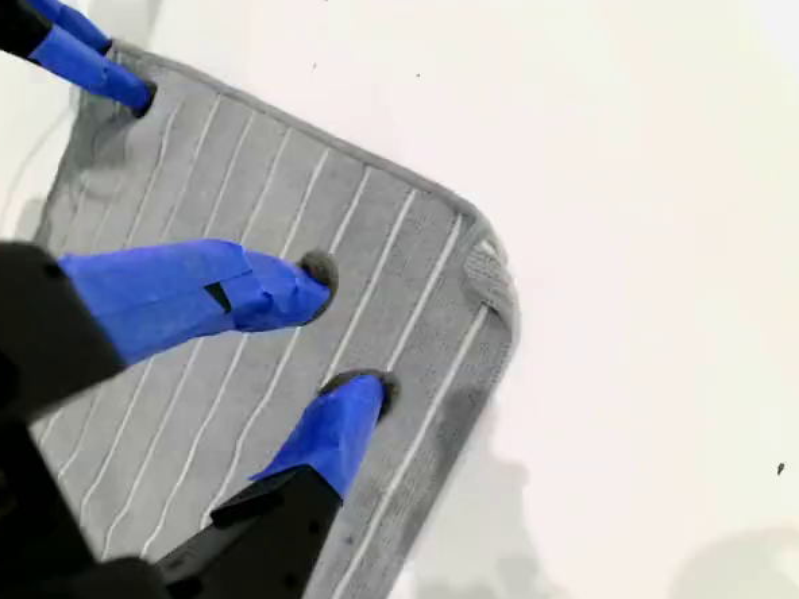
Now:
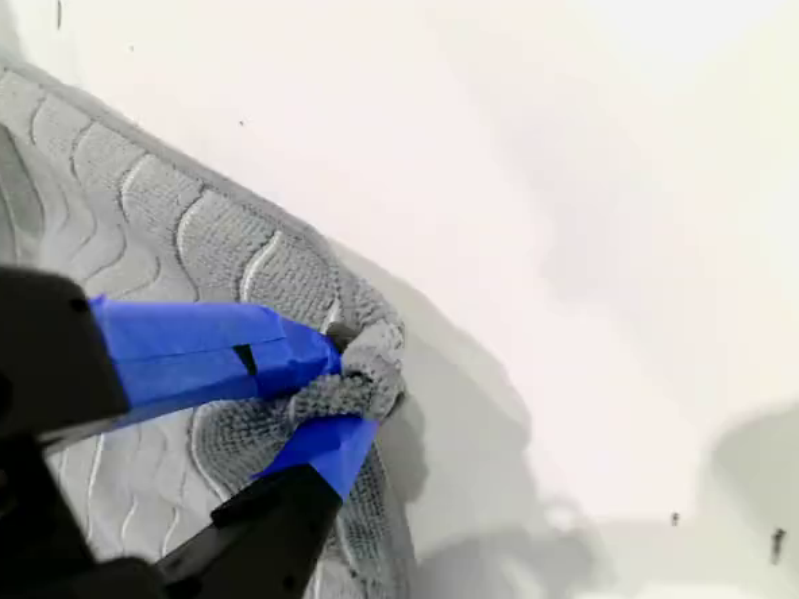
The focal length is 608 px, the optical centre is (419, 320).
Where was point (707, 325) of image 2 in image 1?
out of view
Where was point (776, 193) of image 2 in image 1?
out of view
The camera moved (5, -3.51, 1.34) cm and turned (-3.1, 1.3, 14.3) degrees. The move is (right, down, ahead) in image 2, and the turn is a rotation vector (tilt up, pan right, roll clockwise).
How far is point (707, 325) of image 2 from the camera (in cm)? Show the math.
Same point in image 1: out of view, so can't triangulate
Estimated depth ~ 14.2 cm
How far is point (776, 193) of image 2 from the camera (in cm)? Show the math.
Same point in image 1: out of view, so can't triangulate
Estimated depth ~ 13.2 cm
